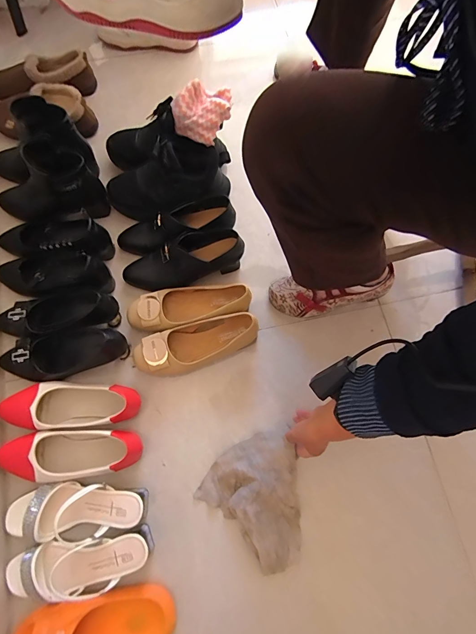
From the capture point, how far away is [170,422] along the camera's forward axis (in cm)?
65.5

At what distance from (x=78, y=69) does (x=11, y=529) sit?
959mm

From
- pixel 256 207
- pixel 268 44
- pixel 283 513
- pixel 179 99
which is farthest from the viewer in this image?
pixel 268 44

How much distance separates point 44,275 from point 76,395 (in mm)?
264

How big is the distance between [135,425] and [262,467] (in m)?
0.247

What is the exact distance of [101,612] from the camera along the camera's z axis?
0.539 meters

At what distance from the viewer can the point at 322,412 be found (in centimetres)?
51.1

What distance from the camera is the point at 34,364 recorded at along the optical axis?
0.626 meters

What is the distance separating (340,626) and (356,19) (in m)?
1.180

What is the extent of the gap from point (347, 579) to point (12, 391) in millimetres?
797

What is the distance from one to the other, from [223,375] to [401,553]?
21.16 inches

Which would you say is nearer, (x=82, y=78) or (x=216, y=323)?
(x=216, y=323)

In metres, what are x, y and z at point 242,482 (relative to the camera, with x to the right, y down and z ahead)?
(0.008, 0.298, 0.614)

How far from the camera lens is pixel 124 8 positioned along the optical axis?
14.28 inches

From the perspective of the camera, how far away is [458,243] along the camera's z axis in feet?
1.312

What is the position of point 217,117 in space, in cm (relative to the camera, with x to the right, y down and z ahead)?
(-3.9, -38.0, 65.4)

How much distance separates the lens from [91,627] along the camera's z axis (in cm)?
52.6

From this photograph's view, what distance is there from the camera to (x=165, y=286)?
694 mm

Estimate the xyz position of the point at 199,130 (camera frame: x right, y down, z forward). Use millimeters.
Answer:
(-75, -363, 670)

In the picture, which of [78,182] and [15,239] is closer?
[78,182]

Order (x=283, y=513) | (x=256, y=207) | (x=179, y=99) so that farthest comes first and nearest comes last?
(x=256, y=207) > (x=179, y=99) > (x=283, y=513)

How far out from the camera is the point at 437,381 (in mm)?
293
